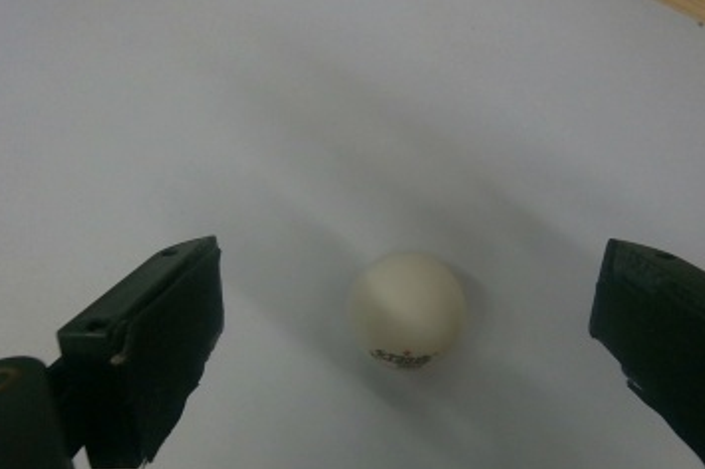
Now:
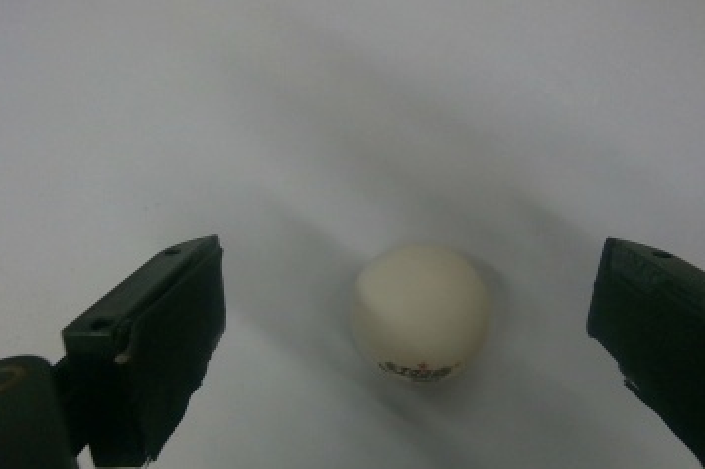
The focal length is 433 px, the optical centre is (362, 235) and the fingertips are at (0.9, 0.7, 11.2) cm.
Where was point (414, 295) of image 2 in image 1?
[402, 293]
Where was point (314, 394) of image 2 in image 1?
[312, 381]
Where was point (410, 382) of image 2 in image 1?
[395, 369]
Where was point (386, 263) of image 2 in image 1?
[380, 266]
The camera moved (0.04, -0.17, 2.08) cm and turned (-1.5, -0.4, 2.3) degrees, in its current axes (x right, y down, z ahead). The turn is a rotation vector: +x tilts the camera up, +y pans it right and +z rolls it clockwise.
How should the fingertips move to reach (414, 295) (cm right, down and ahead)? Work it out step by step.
Match in image 1: (402, 293)
Lens distortion: small
With the camera's turn undone = (402, 293) rotated by (1.5, 0.4, -2.3) degrees = (407, 280)
Shift in y = 280 - 295 = -15 px
Pixels from centre = 280 - 235 = 45 px
Depth = (focal length · move down - pixels from centre · move ahead) / shift = (433 · (-0.17) - 45 · 2.08) / (-15) = (-73.61 - 93.6) / (-15) = -167.21 / (-15) = 11.1 cm
Right of the camera = (x - centre x) · depth / focal length = (414 - 362) · 11.1 / 433 = 1.3 cm
Down from the camera = (y - centre y) · depth / focal length = (295 - 235) · 11.1 / 433 = 1.5 cm
From the fingertips = (right, down, depth) - fingertips = (1.3, 1.5, 11.1) - (0.9, 0.7, 11.2) = (0.4, 0.8, -0.1) cm
Between the fingers? yes
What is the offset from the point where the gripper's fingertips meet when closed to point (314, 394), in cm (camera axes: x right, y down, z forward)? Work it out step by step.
Match in image 1: (312, 381)
Lens distortion: small
With the camera's turn undone = (312, 381) rotated by (1.5, 0.4, -2.3) degrees = (321, 370)
Shift in y = 370 - 394 = -24 px
Pixels from centre = 370 - 235 = 135 px
Depth = (focal length · move down - pixels from centre · move ahead) / shift = (433 · (-0.17) - 135 · 2.08) / (-24) = (-73.61 - 280.8) / (-24) = -354.41 / (-24) = 14.8 cm
Right of the camera = (x - centre x) · depth / focal length = (314 - 362) · 14.8 / 433 = -1.6 cm
Down from the camera = (y - centre y) · depth / focal length = (394 - 235) · 14.8 / 433 = 5.4 cm
From the fingertips = (right, down, depth) - fingertips = (-1.6, 5.4, 14.8) - (0.9, 0.7, 11.2) = (-2.5, 4.7, 3.6) cm
Between the fingers? no
